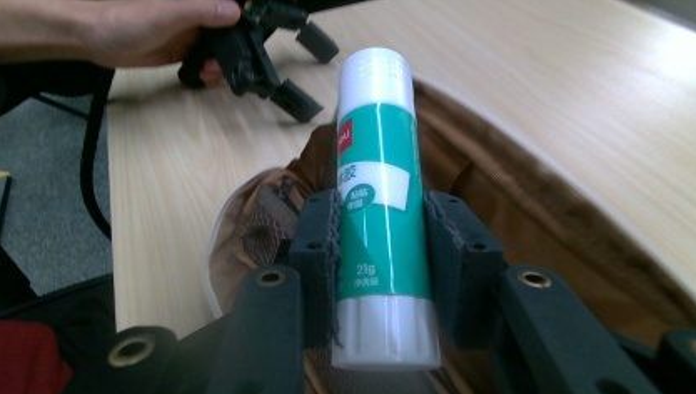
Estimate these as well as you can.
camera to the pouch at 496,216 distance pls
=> Roughly 15.0 cm
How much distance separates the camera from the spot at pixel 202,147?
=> Roughly 30.4 cm
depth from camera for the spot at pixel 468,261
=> Roughly 7.5 cm
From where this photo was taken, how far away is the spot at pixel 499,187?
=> Roughly 14.2 cm
